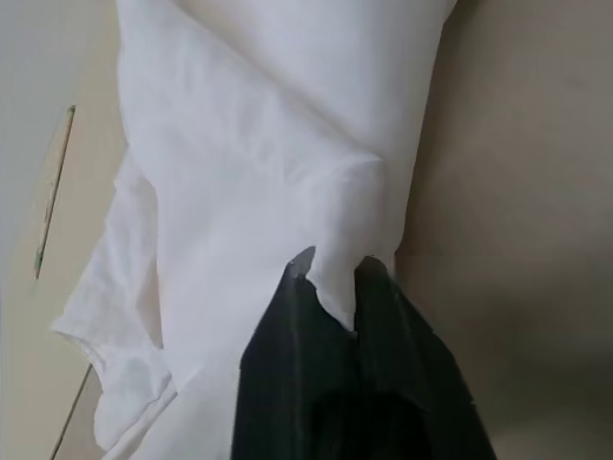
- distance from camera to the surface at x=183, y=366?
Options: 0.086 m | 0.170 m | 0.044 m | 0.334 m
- 0.170 m
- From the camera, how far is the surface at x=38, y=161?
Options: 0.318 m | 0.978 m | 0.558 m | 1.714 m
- 0.558 m
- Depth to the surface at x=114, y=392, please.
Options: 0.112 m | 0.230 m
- 0.230 m
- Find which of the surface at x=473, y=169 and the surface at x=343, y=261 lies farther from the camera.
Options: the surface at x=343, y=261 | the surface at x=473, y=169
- the surface at x=473, y=169
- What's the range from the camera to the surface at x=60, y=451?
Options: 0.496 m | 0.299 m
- 0.299 m
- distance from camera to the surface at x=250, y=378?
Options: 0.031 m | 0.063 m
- 0.063 m
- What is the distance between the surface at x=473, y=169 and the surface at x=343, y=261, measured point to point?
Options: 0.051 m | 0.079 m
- 0.051 m
